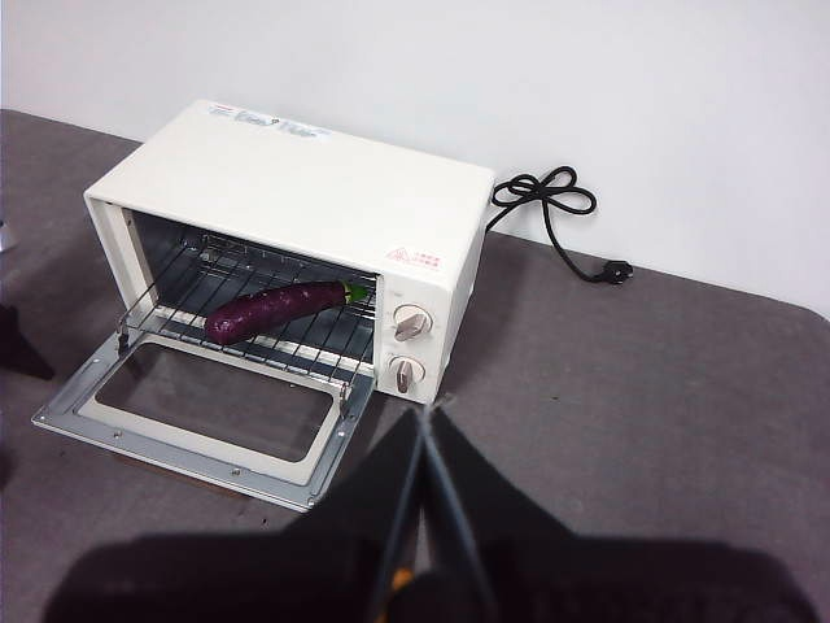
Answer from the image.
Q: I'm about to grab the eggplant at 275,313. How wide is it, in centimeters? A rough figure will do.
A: 4 cm.
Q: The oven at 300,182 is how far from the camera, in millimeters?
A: 597 mm.
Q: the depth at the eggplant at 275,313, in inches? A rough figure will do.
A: 23 in.
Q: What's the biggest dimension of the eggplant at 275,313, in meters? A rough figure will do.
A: 0.18 m.
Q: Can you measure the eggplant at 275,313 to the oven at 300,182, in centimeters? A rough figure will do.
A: 14 cm.
